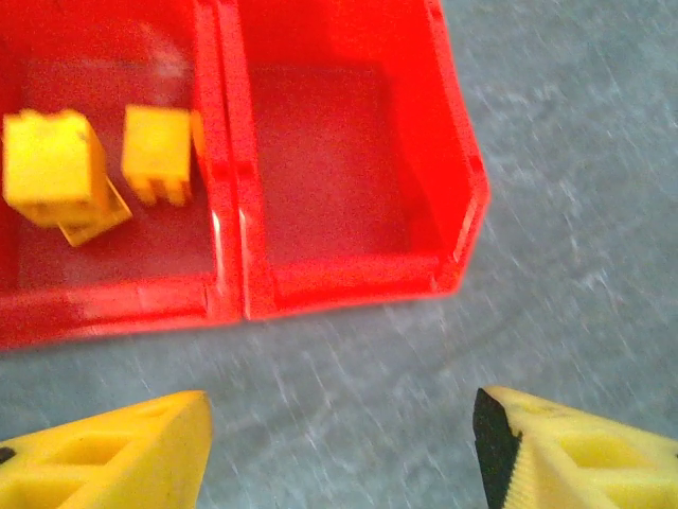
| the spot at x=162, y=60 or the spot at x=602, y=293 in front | the spot at x=162, y=60 |
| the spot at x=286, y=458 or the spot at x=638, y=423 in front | the spot at x=286, y=458 |
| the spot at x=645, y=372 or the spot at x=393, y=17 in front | the spot at x=393, y=17 |
